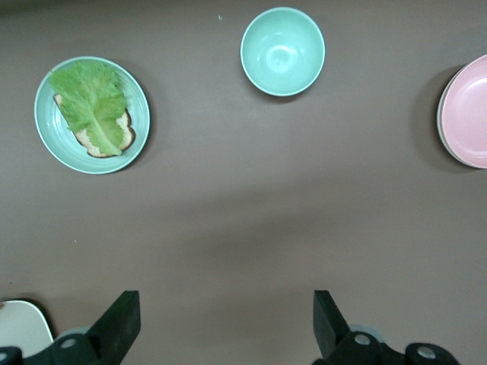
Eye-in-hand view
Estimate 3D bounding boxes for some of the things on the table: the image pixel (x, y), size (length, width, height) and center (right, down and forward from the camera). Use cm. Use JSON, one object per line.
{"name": "mint green bowl", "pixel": [282, 50], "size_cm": [13.4, 13.2, 4.6], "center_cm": [6.4, -21.6, 49.9]}
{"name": "mint green plate", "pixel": [52, 128], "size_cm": [20.3, 19.6, 2.1], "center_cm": [-26.6, -11.8, 52.6]}

